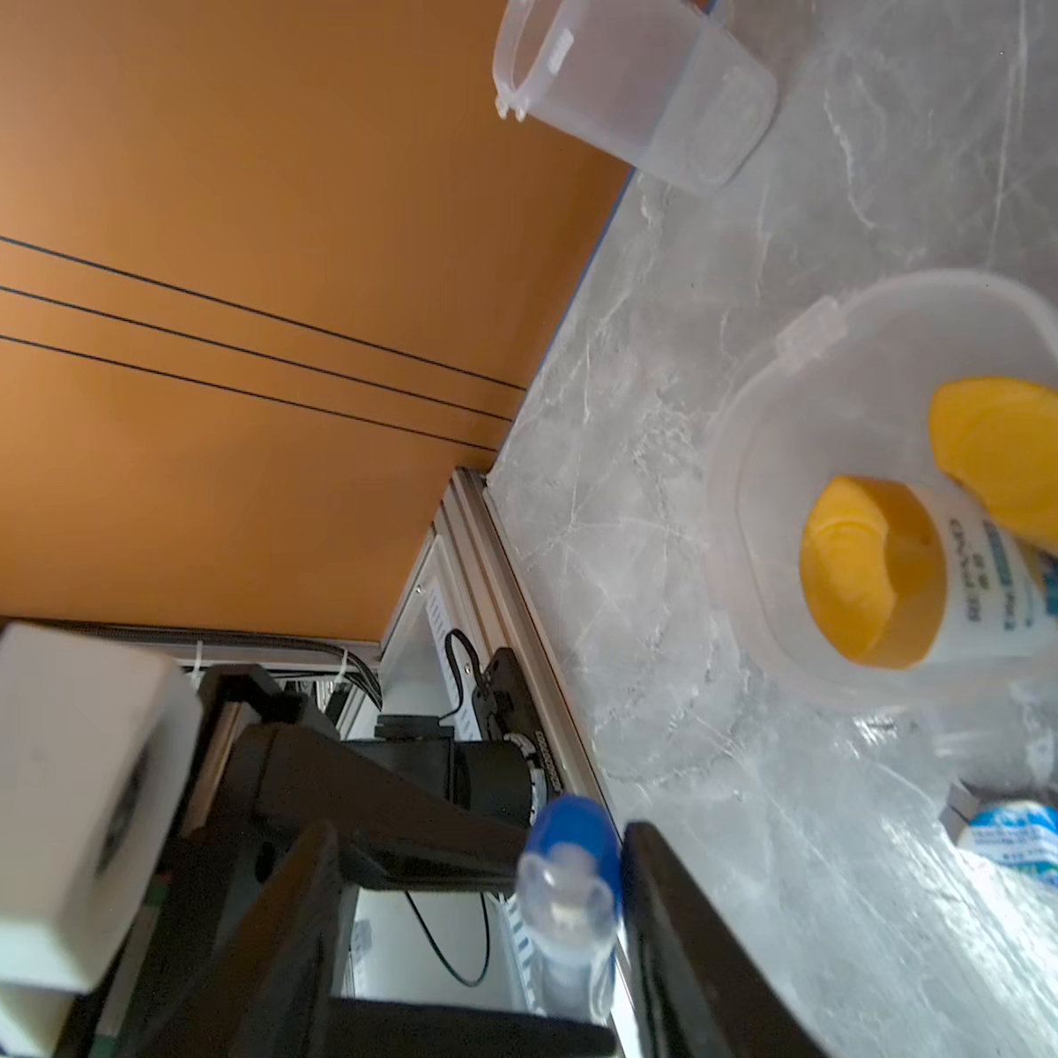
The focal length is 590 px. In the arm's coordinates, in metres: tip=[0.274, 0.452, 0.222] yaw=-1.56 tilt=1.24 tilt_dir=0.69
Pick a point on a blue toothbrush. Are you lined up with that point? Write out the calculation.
Blue toothbrush: pixel (566, 878)
Going straight down, the gripper lands at: (481, 854)
Error right in the picture ≈ 0.014 m
Error up in the picture ≈ -0.002 m
Picture right, in the arm's axes = (cos(yaw), sin(yaw)) = (cos(-1.56), sin(-1.56)) = (0.011, -1.000)
Picture up, in the arm's axes = (-sin(yaw), cos(yaw)) = (1.000, 0.011)
Move = error right × picture right + error up × picture up = 0.014 × (0.011, -1.000) + (-0.002) × (1.000, 0.011) = (-0.002, -0.014) m
Goal = tip + move = (0.274, 0.452) + (-0.002, -0.014) = (0.272, 0.438) m
Length of the move = √((-0.002)² + (-0.014)²) = 0.014 m
Lined up (within 0.02 m)? 0.014 < 0.02, so yes
